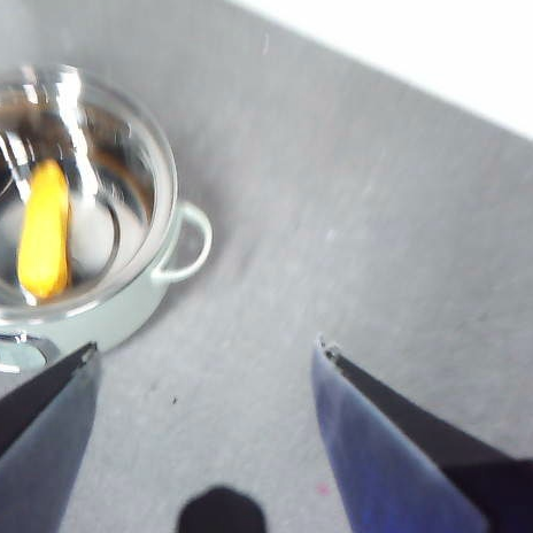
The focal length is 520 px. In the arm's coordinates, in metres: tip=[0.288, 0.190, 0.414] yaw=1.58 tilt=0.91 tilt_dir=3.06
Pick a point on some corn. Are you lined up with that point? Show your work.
Corn: pixel (46, 230)
Spot straight below the gripper: (157, 511)
Error right in the picture ≈ -0.118 m
Error up in the picture ≈ 0.217 m
Picture right, in the arm's axes = (cos(yaw), sin(yaw)) = (cos(1.58), sin(1.58)) = (-0.009, 1.000)
Picture up, in the arm's axes = (-sin(yaw), cos(yaw)) = (-1.000, -0.009)
Move = error right × picture right + error up × picture up = -0.118 × (-0.009, 1.000) + 0.217 × (-1.000, -0.009) = (-0.216, -0.120) m
Target = tip + move = (0.288, 0.190) + (-0.216, -0.120) = (0.072, 0.070) m
Length of the move = √((-0.216)² + (-0.120)²) = 0.247 m
Lined up (within 0.02 m)? 0.247 ≥ 0.02, so no
